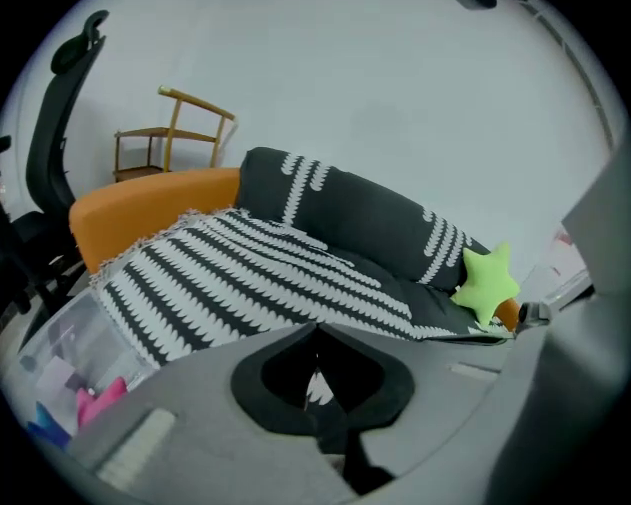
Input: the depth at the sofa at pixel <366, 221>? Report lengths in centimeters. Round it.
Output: Looks like 54cm.
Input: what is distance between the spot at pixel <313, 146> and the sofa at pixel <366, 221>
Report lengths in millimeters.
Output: Roughly 367mm.
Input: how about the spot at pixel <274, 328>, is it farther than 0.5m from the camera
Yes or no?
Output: No
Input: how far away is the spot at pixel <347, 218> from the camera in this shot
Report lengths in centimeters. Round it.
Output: I'd estimate 54cm.
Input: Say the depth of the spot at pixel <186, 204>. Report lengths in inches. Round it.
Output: Estimated at 14in.
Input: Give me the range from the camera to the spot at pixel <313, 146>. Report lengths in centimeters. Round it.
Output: Looks like 53cm.
